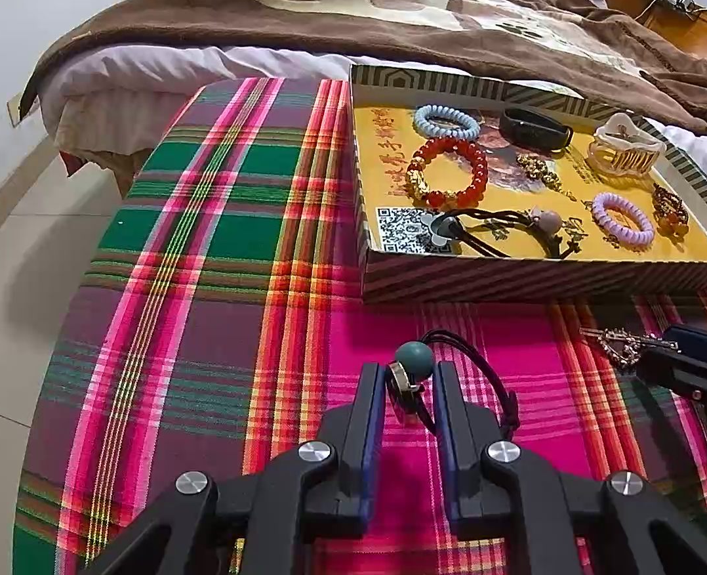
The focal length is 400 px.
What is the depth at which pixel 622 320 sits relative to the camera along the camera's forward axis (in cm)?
18.9

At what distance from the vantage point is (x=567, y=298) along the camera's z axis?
0.194 meters

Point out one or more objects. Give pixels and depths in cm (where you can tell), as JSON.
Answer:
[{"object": "brown blanket", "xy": [416, 19], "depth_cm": 72.9}, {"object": "tray", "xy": [547, 278], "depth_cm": 17.7}, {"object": "chain", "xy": [616, 339]}, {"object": "red bead bracelet", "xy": [449, 172]}, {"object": "teal bead", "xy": [414, 359], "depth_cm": 12.2}, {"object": "purple coil tie", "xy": [623, 218]}]

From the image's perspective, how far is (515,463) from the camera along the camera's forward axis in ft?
0.223

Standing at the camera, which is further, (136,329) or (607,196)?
(607,196)

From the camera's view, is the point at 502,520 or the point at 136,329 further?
the point at 136,329

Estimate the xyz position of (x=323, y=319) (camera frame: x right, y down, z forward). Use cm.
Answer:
(-1.4, 1.4, 18.0)

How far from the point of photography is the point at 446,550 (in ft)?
0.387

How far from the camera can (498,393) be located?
15.9 cm

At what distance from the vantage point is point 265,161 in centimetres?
25.8

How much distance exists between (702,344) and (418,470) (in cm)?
15.5

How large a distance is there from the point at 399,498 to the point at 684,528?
0.341 feet

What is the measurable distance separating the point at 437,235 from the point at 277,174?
0.112 metres

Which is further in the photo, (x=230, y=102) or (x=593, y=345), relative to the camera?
(x=230, y=102)

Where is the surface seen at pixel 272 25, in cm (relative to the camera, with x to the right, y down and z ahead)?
(-15.1, -43.1, 56.4)

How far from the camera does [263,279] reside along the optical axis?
19.3 centimetres

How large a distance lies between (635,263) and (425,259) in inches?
4.55

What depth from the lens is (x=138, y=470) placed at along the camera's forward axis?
0.418ft
